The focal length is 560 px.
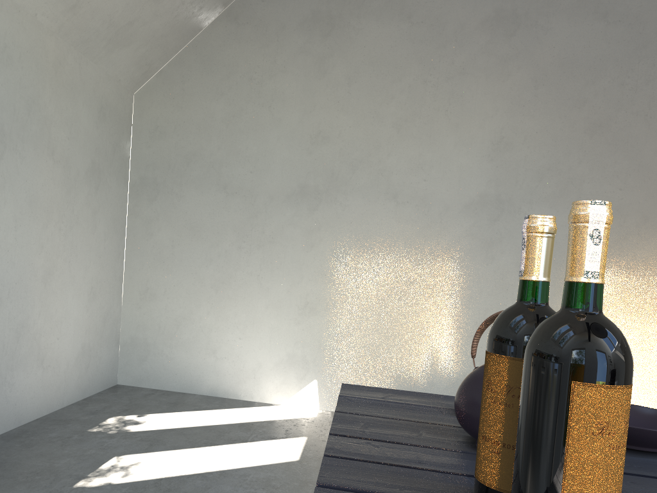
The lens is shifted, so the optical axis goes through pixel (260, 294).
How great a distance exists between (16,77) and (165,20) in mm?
1371

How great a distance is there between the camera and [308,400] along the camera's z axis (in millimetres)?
4321

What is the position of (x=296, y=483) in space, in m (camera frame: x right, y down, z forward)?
(0.18, 0.94, 2.78)

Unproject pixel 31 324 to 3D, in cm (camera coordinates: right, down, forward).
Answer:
(-137, 18, 337)

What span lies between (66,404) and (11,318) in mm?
910

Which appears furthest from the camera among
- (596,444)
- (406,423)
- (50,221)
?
(50,221)

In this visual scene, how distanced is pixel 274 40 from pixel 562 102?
2.11 meters

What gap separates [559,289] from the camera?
395cm

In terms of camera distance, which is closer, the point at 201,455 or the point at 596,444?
the point at 596,444

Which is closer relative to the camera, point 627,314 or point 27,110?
point 27,110

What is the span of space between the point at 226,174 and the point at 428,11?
74.0 inches

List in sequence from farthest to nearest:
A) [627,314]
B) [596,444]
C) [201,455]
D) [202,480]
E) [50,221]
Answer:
[627,314]
[50,221]
[201,455]
[202,480]
[596,444]

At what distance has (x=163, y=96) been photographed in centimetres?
447

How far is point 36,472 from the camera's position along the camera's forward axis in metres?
2.67

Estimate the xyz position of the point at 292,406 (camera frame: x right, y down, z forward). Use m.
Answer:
(0.25, 0.87, 4.34)

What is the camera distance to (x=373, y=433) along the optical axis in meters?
0.94

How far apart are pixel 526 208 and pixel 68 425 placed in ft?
11.2

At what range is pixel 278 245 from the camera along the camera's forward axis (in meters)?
4.33

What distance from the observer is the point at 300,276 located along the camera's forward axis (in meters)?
4.30

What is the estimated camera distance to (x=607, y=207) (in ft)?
1.67

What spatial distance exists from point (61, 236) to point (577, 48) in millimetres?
3734

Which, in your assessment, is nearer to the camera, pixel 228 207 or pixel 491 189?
pixel 491 189

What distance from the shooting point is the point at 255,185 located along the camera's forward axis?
171 inches
